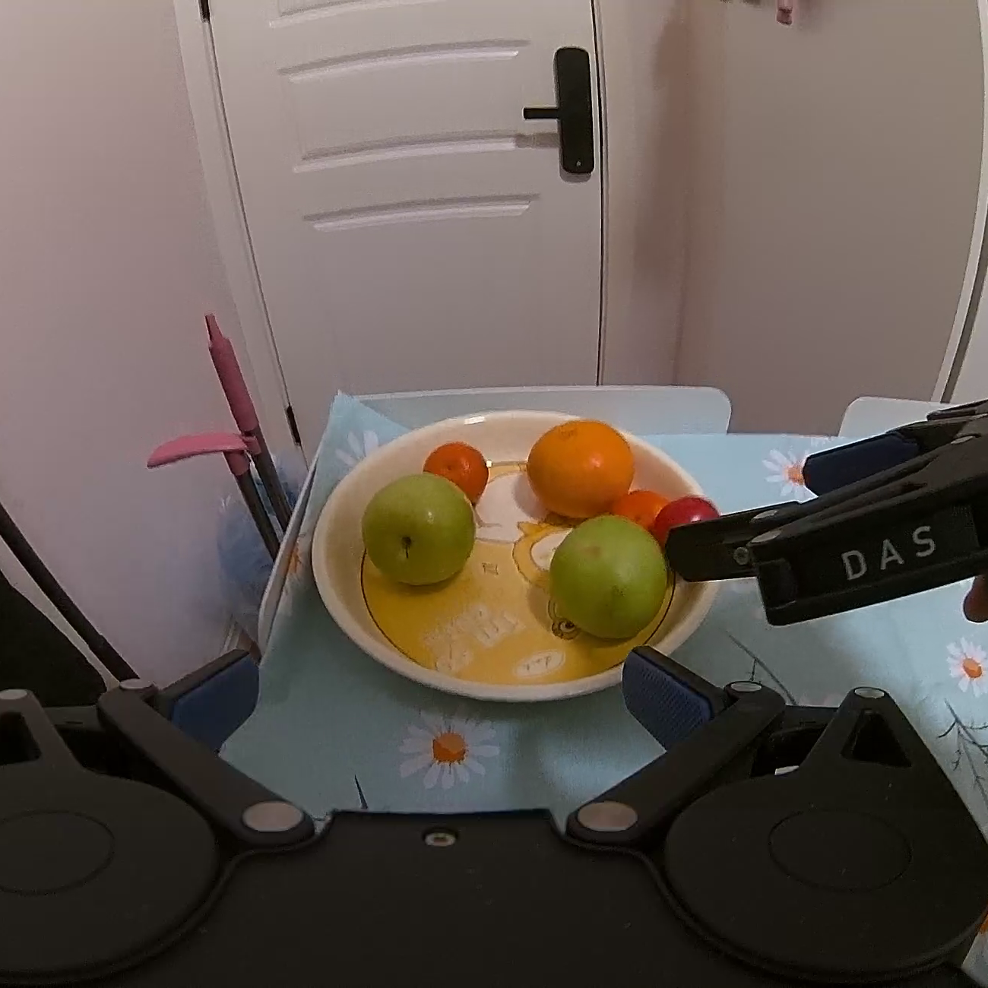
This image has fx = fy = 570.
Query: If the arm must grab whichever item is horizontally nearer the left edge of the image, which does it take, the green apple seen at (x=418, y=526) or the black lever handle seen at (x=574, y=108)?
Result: the green apple
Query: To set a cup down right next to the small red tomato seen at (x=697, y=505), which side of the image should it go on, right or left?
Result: right
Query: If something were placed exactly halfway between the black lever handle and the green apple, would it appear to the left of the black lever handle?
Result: yes
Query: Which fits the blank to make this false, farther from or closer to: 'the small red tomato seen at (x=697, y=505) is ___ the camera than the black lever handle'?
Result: farther from
